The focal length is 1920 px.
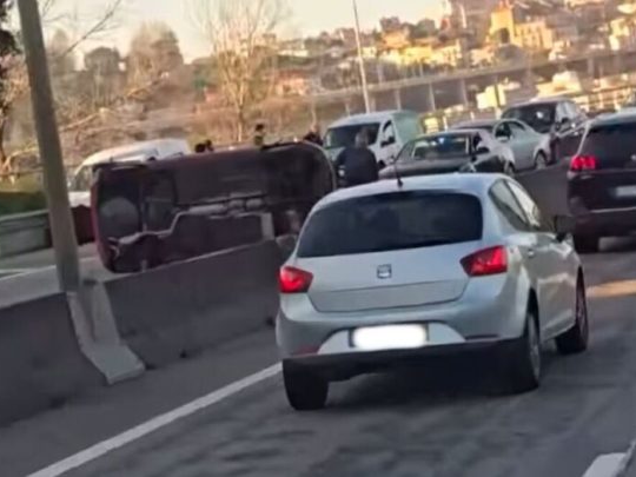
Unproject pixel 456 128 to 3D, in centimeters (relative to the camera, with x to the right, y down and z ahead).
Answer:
(300, -237, 4168)

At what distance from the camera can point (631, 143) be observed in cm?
2359

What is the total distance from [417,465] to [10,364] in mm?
4191

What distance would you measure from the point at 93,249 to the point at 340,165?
7.27 m

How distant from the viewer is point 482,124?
43.6 meters

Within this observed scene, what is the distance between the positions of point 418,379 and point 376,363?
5.84ft

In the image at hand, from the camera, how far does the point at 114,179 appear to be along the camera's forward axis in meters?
25.0

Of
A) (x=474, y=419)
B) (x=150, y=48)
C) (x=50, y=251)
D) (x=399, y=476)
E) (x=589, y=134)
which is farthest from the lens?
(x=150, y=48)

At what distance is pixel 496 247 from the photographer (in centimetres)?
1196

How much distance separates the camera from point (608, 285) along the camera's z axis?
1934 cm

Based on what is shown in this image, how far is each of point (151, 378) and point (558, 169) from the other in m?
16.4

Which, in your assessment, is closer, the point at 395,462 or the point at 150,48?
the point at 395,462

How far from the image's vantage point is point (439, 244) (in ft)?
39.1

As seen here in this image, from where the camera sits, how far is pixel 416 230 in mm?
12060

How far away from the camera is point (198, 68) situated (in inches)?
2779

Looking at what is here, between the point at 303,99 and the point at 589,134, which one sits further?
the point at 303,99

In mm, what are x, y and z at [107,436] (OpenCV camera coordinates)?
(-1314, 1237, 12006)

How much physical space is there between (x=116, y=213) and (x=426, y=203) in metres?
13.5

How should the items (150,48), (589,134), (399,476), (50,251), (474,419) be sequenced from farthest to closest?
(150,48) > (50,251) > (589,134) > (474,419) > (399,476)

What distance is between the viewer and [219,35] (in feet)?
224

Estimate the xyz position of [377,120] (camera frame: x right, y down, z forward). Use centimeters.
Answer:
(141, -280, 4567)

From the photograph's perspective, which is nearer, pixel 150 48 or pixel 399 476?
pixel 399 476

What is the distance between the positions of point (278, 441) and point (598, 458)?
87.8 inches
